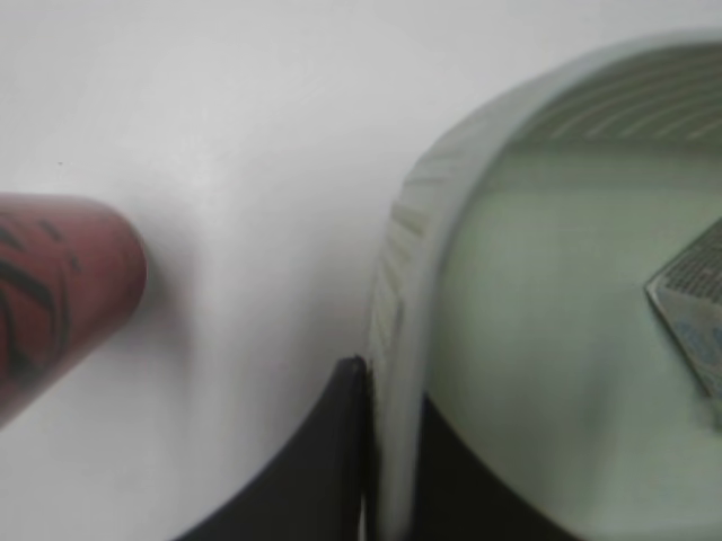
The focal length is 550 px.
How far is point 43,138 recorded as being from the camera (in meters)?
0.187

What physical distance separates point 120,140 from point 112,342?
0.070 metres

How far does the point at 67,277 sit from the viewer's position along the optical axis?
0.404 feet

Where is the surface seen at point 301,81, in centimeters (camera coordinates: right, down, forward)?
(-2.1, -6.1, 19.9)

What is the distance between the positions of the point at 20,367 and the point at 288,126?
0.408ft

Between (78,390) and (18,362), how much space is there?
0.109 meters

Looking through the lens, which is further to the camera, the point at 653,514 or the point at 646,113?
the point at 653,514

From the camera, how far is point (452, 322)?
18.8cm

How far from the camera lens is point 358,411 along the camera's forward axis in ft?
0.313

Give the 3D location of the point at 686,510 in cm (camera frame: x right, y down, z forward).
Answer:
(12.1, 9.6, 20.7)

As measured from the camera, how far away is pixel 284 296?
20.6 cm

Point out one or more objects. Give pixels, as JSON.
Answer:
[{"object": "milk", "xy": [689, 309]}]

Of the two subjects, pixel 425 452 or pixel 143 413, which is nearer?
pixel 425 452

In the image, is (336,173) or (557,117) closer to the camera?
(557,117)

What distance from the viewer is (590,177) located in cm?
18.8

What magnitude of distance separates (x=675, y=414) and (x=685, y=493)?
1.24 inches

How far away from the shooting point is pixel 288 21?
19.6 centimetres

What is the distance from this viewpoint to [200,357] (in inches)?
7.99
